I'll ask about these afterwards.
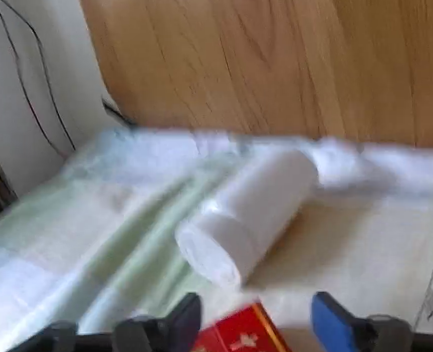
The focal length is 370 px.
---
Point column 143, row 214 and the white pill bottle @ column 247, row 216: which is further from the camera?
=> Point column 143, row 214.
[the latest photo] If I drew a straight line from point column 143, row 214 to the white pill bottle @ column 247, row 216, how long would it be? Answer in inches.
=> 4.9 in.
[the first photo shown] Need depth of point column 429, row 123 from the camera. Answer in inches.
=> 11.0 in.
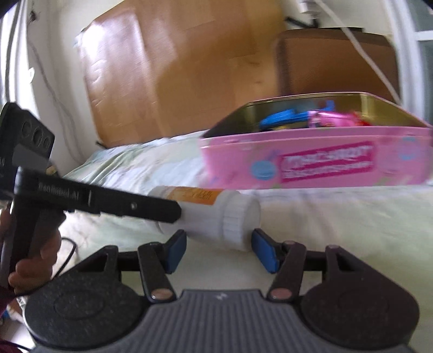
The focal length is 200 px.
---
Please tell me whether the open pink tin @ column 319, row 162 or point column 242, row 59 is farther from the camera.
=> Point column 242, row 59.
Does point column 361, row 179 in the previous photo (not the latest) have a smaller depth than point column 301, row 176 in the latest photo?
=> No.
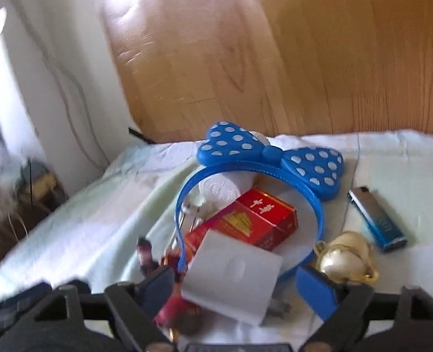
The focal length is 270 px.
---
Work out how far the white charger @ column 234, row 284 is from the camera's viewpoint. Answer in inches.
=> 5.7 in.
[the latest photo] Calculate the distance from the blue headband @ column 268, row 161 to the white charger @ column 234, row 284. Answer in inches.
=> 5.4 in.
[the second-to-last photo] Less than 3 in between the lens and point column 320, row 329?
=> Yes.
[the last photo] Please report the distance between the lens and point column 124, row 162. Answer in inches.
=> 23.2 in.
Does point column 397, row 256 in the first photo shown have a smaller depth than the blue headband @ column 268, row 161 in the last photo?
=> Yes.
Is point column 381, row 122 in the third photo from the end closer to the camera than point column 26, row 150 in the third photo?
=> Yes.
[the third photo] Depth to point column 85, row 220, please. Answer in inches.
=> 15.7 in.
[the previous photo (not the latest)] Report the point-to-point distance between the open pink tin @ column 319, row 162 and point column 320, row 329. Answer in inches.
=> 7.7 in.
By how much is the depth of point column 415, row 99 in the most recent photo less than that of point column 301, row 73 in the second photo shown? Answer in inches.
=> 6.0 in.
